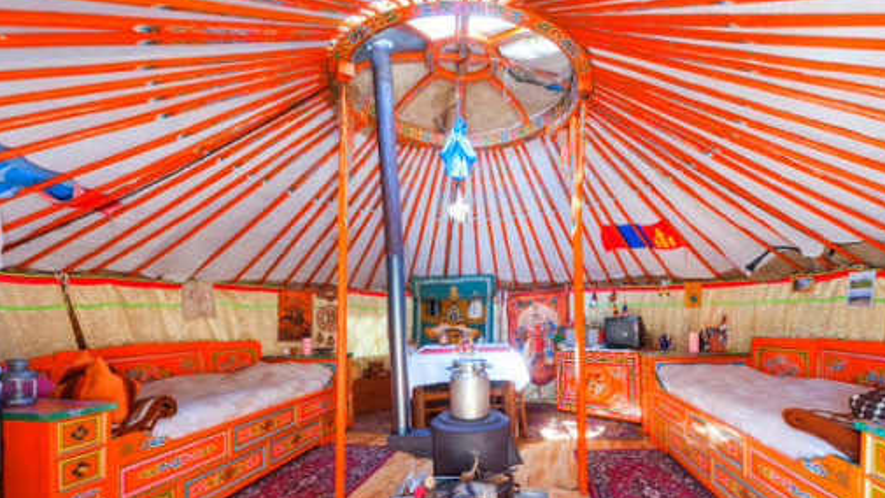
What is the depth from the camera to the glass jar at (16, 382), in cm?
229.7
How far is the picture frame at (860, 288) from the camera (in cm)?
406.6
